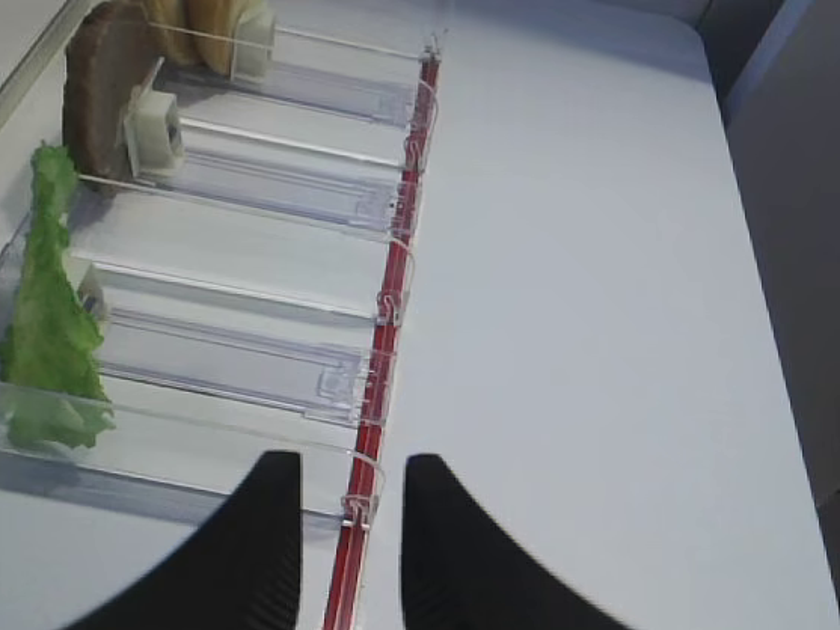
Operator: I'm trying to aim at the red strip — tell me the sideways and up/down shift. Measure in m.
Robot: Left by 0.002 m and down by 0.114 m
Operator: How should I move, left or right, to get my gripper in line with the lettuce?
Robot: Left
Operator: How far is the lettuce from where the picture was taken (m)?
Robot: Around 0.261 m
